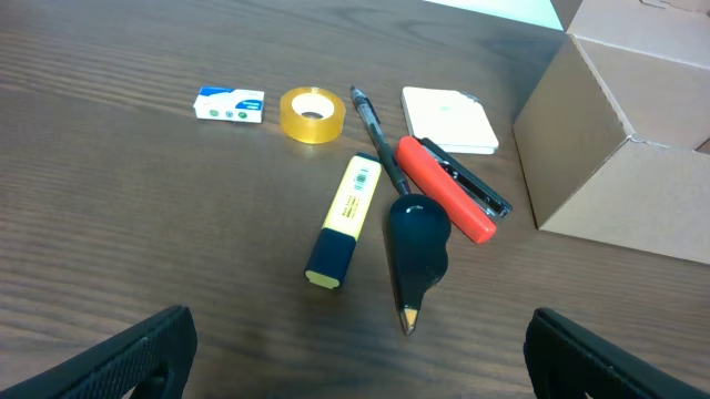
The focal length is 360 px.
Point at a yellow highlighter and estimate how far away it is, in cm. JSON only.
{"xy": [326, 267], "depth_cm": 21.6}
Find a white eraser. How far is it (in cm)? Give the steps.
Position in the image: (223, 103)
Endpoints: (196, 101), (262, 107)
Span in pixels = sqrt((262 - 196)^2 + (107 - 101)^2) = 66 px
True span: about 5.3 cm
Distance = focal length * true span / span in pixels = 360 * 5.3 / 66 = 28.9 cm
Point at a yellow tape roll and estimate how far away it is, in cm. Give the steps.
Position in the image: (312, 106)
Endpoints: (281, 115), (344, 115)
Span in pixels = 344 - 281 = 63 px
True span: about 5.3 cm
Distance = focal length * true span / span in pixels = 360 * 5.3 / 63 = 30.3 cm
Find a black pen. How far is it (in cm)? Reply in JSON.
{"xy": [366, 110], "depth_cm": 32.9}
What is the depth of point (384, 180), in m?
0.291
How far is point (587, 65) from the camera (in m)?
0.259
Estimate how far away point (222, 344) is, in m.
0.195
